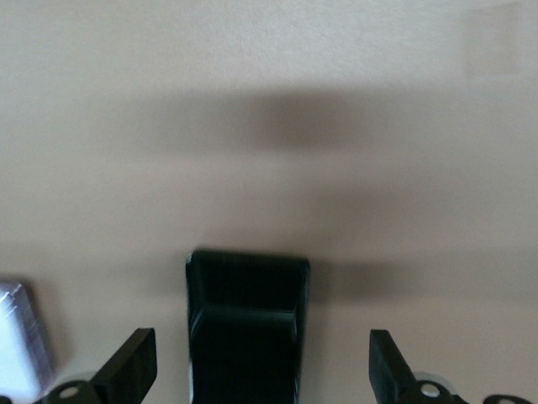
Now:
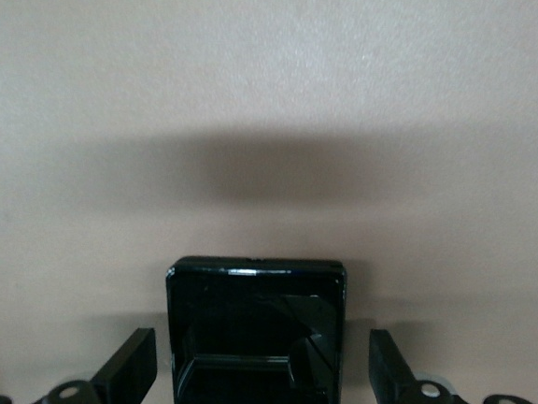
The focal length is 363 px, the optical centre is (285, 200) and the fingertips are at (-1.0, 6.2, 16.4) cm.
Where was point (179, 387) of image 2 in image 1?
[192, 328]
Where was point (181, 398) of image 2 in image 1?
[193, 338]
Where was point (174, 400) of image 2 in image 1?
[188, 337]
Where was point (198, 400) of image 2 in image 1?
[205, 343]
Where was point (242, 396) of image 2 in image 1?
[234, 340]
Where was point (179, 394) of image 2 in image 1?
[192, 334]
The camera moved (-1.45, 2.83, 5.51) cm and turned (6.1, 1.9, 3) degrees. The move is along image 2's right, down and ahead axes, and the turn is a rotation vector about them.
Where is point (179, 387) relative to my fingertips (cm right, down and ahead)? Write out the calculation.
In image 1: (192, 328)
Lens distortion: small
Without the rotation = (192, 328) rotated by (-6.1, -1.9, -3) degrees = (183, 380)
Shift in y = 380 - 387 = -7 px, too small to triangulate
Estimated depth ≈ 14.5 cm
Right of the camera = (x - centre x) · depth / focal length = (179 - 285) · 14.5 / 363 = -4.2 cm
Down from the camera = (y - centre y) · depth / focal length = (387 - 200) · 14.5 / 363 = 7.5 cm
From the fingertips = (right, down, depth) - fingertips = (-4.2, 7.5, 14.5) - (-1.0, 6.2, 16.4) = (-3.2, 1.3, -1.9) cm
Between the fingers? maybe
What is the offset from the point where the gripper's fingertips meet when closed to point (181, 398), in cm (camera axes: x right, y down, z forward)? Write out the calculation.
In image 1: (193, 338)
Lens distortion: small
Without the rotation = (193, 338) rotated by (-6.1, -1.9, -3) degrees = (184, 391)
Shift in y = 391 - 398 = -7 px, too small to triangulate
Estimated depth ≈ 14.6 cm
Right of the camera = (x - centre x) · depth / focal length = (181 - 285) · 14.6 / 363 = -4.2 cm
Down from the camera = (y - centre y) · depth / focal length = (398 - 200) · 14.6 / 363 = 8.0 cm
From the fingertips = (right, down, depth) - fingertips = (-4.2, 8.0, 14.6) - (-1.0, 6.2, 16.4) = (-3.2, 1.8, -1.8) cm
Between the fingers? maybe
